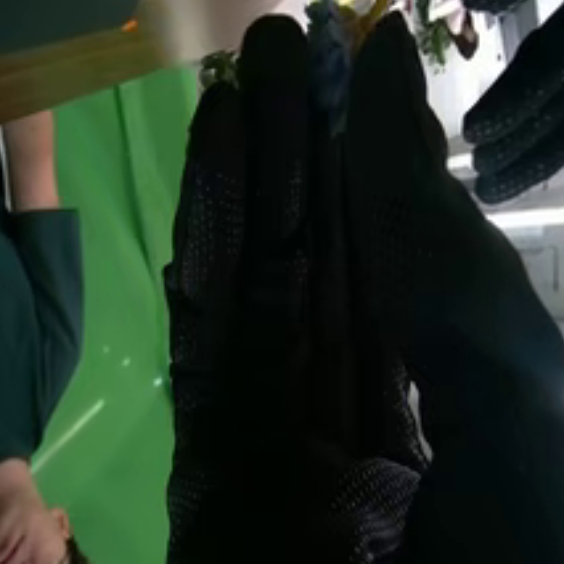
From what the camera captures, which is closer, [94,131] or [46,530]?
[46,530]

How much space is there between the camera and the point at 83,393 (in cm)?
109.3

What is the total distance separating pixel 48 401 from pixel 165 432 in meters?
0.649

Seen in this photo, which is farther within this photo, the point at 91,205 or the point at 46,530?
the point at 91,205

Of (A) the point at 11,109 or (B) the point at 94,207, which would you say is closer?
(A) the point at 11,109

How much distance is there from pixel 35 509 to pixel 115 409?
1.705 feet

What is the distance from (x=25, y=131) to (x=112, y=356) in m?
0.639

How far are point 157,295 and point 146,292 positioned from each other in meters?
0.042

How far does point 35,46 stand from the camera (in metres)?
0.254

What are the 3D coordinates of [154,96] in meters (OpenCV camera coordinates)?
(-0.531, -0.436, 1.254)

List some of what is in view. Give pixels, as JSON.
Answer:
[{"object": "blue flower", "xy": [329, 56]}]

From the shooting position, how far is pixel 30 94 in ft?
1.047

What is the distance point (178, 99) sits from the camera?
1.339 m

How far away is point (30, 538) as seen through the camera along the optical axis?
645 mm

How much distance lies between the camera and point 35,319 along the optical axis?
0.668m

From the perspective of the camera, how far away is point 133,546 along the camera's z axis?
4.162ft

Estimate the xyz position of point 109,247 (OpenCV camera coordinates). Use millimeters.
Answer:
(-650, -73, 1138)

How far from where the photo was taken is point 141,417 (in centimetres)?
125.5
